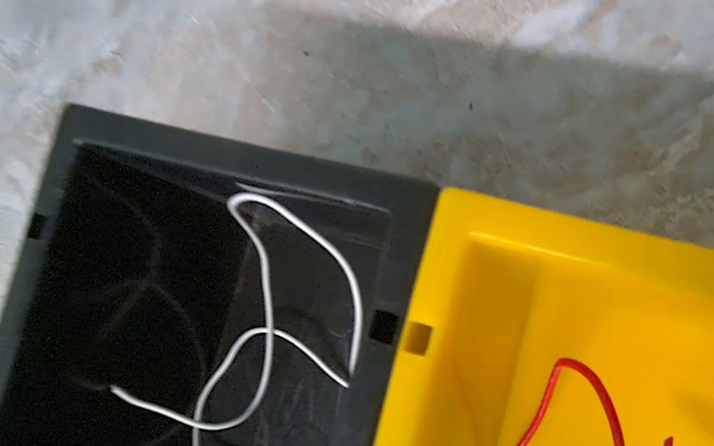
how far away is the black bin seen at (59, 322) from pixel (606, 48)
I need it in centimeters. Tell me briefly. Around 19.9 centimeters, point to point.
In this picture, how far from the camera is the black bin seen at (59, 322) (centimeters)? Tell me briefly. It's 20.1 centimeters away.
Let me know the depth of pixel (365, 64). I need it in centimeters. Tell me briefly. It's roughly 25.5 centimeters from the lens.
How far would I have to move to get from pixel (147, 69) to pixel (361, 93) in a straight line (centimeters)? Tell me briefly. Close to 11.0 centimeters.
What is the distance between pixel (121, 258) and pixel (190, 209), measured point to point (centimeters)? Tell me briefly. About 2.9 centimeters, straight-line.
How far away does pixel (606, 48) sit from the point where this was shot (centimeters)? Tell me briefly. Somewhere near 20.7 centimeters.
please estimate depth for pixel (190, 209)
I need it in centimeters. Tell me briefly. The camera is 23.3 centimeters from pixel (190, 209).
